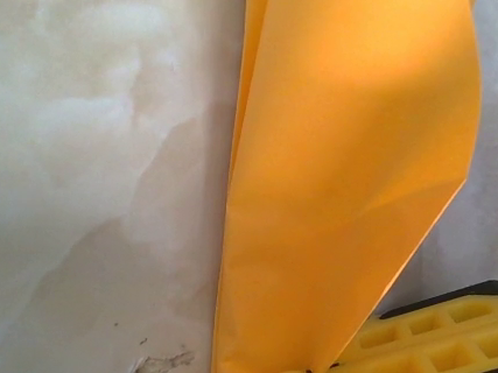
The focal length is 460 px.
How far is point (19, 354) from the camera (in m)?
0.075
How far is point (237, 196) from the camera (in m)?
0.092
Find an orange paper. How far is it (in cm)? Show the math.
Location: (358, 114)
Edge pixels: (231, 162), (460, 184)
Span in pixels = √((460 - 231)² + (184 - 162)²) = 230 px
Real span ≈ 4.6 cm
Depth = focal length × real span / span in pixels = 460 × 4.6 / 230 = 9.2 cm
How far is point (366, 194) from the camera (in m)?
0.091
